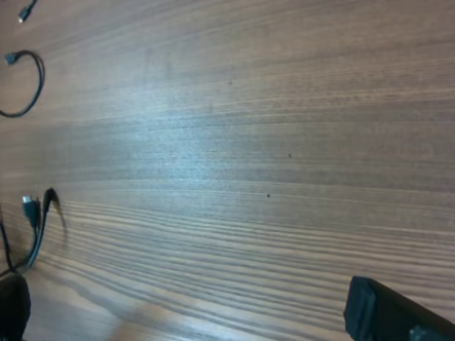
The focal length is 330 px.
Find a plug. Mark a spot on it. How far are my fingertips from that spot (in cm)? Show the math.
Where the fingertips would meet: at (193, 293), depth ≈ 9.5 cm
Plug: at (29, 203), depth ≈ 53.2 cm
Forward = object depth - fingertip depth = 53.2 - 9.5 = 43.7 cm
Right of the fingertips ≈ -26.4 cm
Down from the fingertips ≈ 1.8 cm
Total distance = √(forward² + right² + down²) = √(43.7² + (-26.4)² + 1.8²) = 51.1 cm
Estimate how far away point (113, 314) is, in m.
0.45
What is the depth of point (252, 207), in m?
0.37
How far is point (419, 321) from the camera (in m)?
0.07
